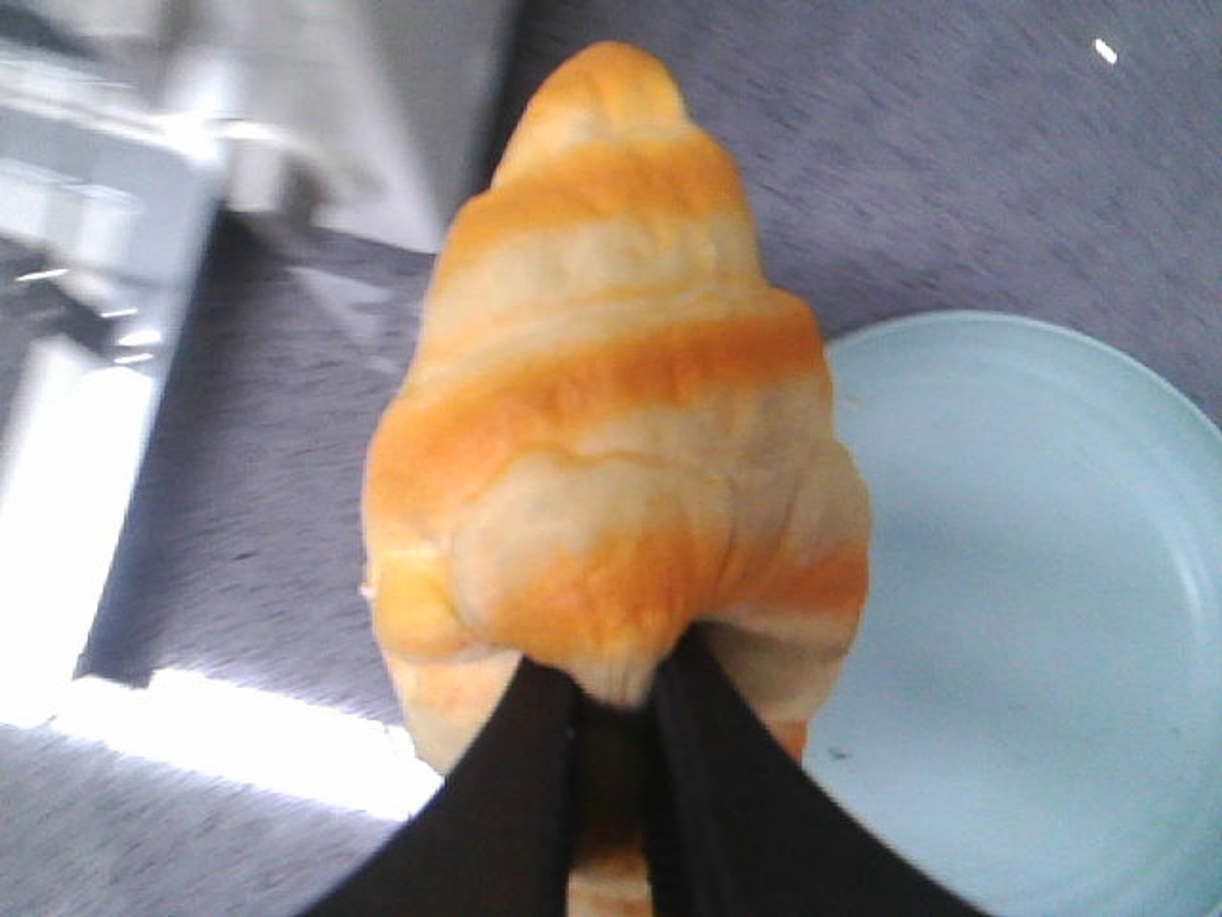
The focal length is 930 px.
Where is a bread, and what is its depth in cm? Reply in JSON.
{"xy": [611, 423], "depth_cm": 10.1}
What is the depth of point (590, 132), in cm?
11.9
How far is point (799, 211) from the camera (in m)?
0.32
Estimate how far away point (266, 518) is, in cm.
29.2
